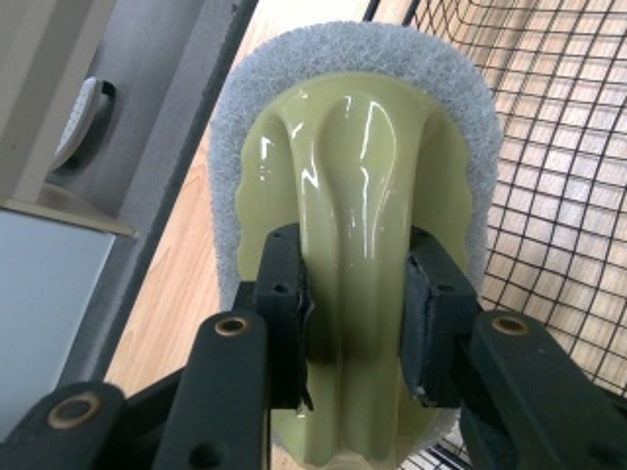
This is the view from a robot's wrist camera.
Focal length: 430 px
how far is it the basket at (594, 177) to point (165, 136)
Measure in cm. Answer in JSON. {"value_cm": 139.4}
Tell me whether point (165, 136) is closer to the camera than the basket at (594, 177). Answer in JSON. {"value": false}
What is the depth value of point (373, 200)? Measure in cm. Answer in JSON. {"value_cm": 8.6}
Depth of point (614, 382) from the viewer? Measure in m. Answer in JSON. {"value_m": 0.196}
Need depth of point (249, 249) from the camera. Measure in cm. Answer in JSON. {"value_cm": 11.7}
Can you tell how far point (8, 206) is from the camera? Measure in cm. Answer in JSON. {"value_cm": 107.7}
